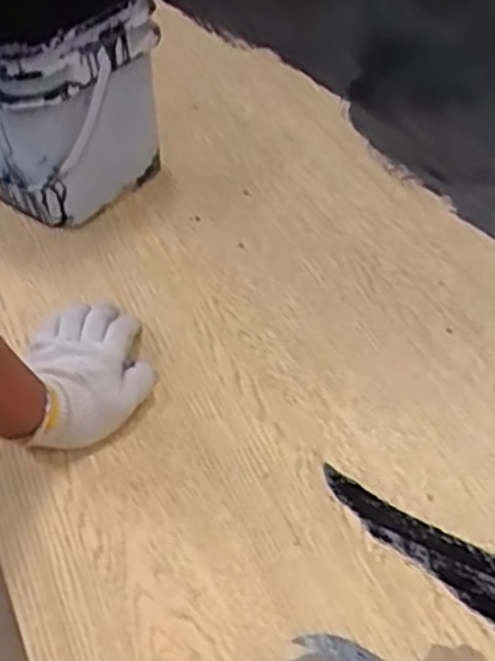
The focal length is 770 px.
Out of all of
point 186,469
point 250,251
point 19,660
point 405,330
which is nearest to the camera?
point 186,469

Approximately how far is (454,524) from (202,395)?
248mm

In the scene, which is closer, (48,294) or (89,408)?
(89,408)

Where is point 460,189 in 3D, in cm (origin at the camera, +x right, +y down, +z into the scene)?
(23.9, -15.6, 88.8)

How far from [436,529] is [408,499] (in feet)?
0.11

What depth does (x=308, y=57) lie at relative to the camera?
1212 millimetres

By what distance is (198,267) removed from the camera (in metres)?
0.82

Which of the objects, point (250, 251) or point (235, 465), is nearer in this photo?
point (235, 465)

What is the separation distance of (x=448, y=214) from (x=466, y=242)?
0.05 m

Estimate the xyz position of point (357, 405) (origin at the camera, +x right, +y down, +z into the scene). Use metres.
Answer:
(0.098, 0.067, 0.682)

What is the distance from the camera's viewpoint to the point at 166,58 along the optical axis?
1.10m

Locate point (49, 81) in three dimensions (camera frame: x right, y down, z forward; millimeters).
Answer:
(-182, -227, 754)

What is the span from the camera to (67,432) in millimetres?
645

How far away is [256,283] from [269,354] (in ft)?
0.31

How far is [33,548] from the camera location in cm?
59.6

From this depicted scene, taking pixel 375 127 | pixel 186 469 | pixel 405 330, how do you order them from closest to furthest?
pixel 186 469, pixel 405 330, pixel 375 127

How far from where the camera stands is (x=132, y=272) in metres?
0.82

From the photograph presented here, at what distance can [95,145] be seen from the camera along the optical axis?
825mm

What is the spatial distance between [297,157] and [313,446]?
0.42 m

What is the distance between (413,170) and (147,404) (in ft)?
1.44

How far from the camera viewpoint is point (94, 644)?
0.54 meters

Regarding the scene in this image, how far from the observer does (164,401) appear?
697 millimetres

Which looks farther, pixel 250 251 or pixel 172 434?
pixel 250 251
